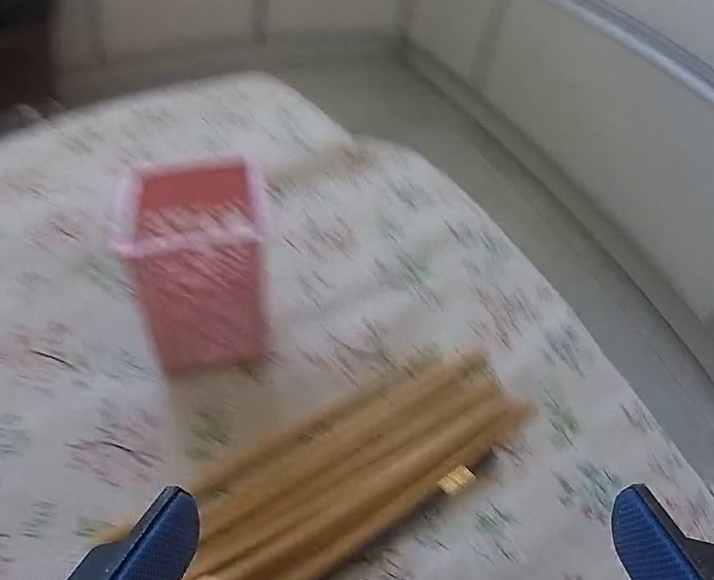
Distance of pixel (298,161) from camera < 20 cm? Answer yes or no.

No.

